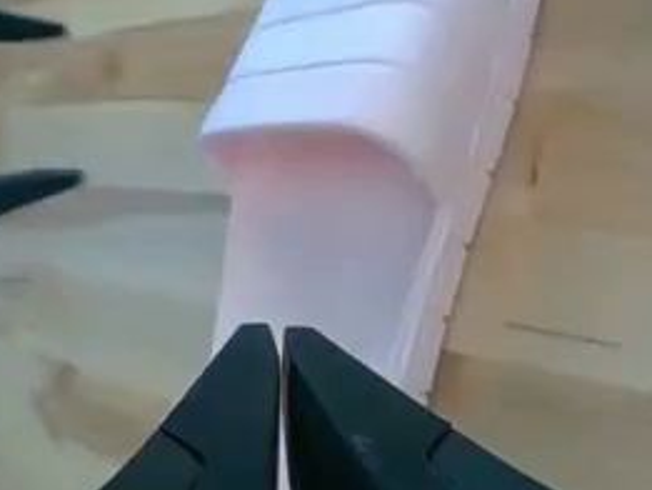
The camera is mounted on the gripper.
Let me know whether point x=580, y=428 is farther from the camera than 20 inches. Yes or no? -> no
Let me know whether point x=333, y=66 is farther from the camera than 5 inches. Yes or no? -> yes
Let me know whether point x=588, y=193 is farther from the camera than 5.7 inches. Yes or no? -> yes
